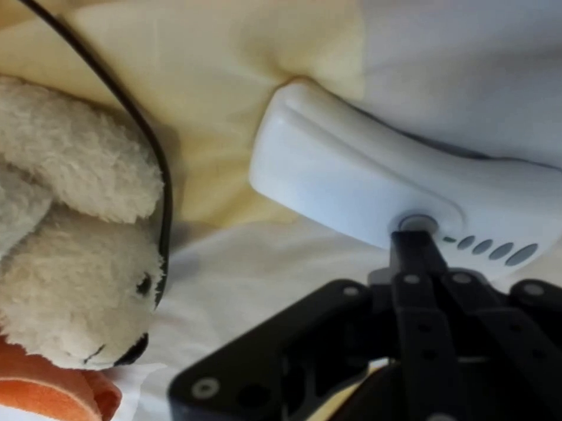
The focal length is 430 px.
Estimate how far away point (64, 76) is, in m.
0.139
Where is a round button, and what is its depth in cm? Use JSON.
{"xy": [418, 222], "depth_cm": 16.0}
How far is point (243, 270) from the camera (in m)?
0.217
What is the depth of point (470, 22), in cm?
12.8
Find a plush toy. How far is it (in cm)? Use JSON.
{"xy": [65, 236], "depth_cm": 14.7}
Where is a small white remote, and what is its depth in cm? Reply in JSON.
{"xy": [331, 159], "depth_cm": 14.8}
